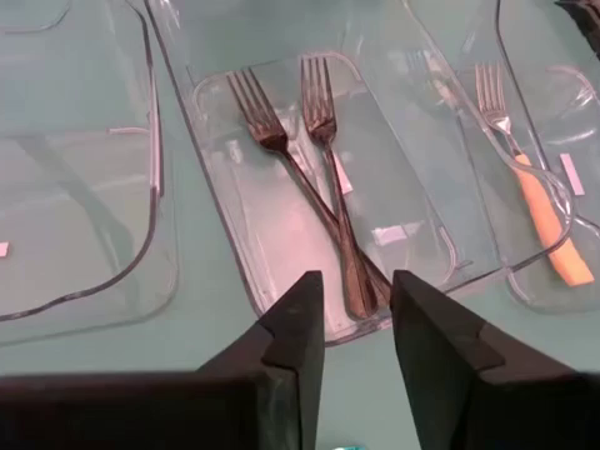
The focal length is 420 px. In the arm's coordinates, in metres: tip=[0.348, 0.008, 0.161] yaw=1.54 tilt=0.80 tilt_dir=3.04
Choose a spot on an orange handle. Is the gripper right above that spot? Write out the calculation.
Orange handle: at (570, 266)
Where the gripper would land: (321, 363)
Gap right in the image ≈ 0.182 m
Gap up in the image ≈ 0.070 m
Image right, in the arm's axes = (cos(yaw), sin(yaw)) = (cos(1.54), sin(1.54)) = (0.031, 1.000)
Image up, in the arm's axes = (-sin(yaw), cos(yaw)) = (-1.000, 0.031)
Move = gap right × image right + gap up × image up = 0.182 × (0.031, 1.000) + 0.070 × (-1.000, 0.031) = (-0.064, 0.184) m
Goal = tip + move = (0.348, 0.008) + (-0.064, 0.184) = (0.284, 0.192) m
Distance to move = √((-0.064)² + 0.184²) = 0.195 m
Lined up (within 0.02 m)? 0.195 ≥ 0.02, so no
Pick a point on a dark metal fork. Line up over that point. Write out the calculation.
Dark metal fork: at (315, 75)
Where the gripper would land: (321, 363)
Gap right in the image ≈ -0.007 m
Gap up in the image ≈ 0.230 m
Image right, in the arm's axes = (cos(yaw), sin(yaw)) = (cos(1.54), sin(1.54)) = (0.031, 1.000)
Image up, in the arm's axes = (-sin(yaw), cos(yaw)) = (-1.000, 0.031)
Move = gap right × image right + gap up × image up = -0.007 × (0.031, 1.000) + 0.230 × (-1.000, 0.031) = (-0.230, 0.000) m
Goal = tip + move = (0.348, 0.008) + (-0.230, 0.000) = (0.118, 0.008) m
Distance to move = √((-0.230)² + 0.000²) = 0.230 m
Lined up to begin with (within 0.02 m)? 0.230 ≥ 0.02, so no
